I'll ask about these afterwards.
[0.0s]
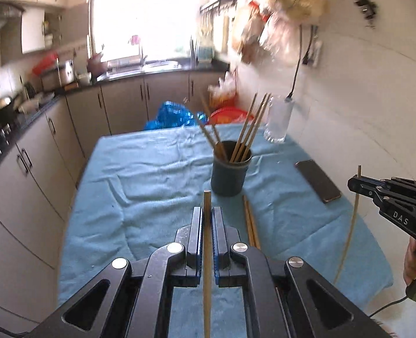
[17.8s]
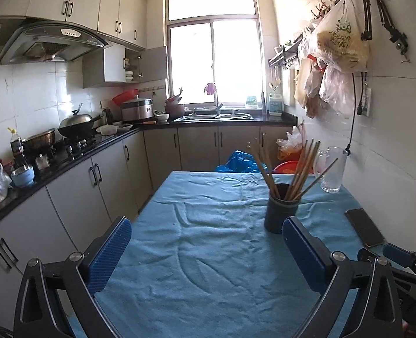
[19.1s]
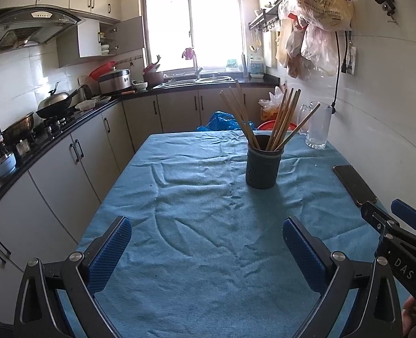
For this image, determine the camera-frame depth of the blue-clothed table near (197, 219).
13 inches.
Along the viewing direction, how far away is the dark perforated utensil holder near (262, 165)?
14 inches.
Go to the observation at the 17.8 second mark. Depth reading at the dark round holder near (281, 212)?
15 inches.
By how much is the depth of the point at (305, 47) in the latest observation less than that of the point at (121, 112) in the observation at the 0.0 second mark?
30 inches.
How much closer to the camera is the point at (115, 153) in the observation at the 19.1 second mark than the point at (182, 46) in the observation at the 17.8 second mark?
16 inches.
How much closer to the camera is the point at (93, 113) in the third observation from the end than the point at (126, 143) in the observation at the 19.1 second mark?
14 inches.
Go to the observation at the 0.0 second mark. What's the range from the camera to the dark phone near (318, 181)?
17 inches.
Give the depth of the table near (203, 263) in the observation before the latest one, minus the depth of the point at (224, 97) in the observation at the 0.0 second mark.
-36 inches.
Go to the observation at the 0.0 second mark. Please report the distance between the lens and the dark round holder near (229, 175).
14 inches.
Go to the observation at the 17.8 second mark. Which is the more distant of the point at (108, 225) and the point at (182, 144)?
The point at (182, 144).
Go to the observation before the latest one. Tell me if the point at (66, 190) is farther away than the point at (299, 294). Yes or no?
Yes.
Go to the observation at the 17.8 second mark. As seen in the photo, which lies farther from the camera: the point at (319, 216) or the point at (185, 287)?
The point at (319, 216).
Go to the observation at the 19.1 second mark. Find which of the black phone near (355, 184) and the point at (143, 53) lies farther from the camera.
The point at (143, 53).
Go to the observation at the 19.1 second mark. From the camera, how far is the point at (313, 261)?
3 inches.
